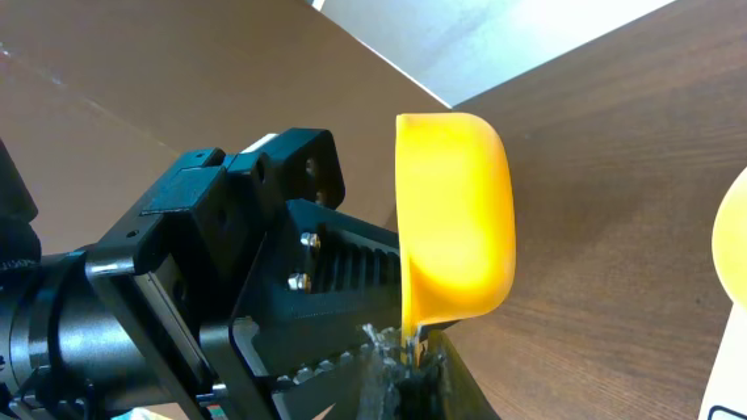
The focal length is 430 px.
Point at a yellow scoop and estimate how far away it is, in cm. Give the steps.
Location: (453, 175)
Edges: (450, 114), (460, 318)
Span in pixels = √((460 − 450)² + (318 − 114)²) = 204 px
True span ≈ 5.2 cm
Depth = focal length × true span / span in pixels = 430 × 5.2 / 204 = 11.0 cm
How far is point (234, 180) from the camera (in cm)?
13.8
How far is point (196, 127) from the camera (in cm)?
79.9
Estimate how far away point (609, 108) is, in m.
0.486
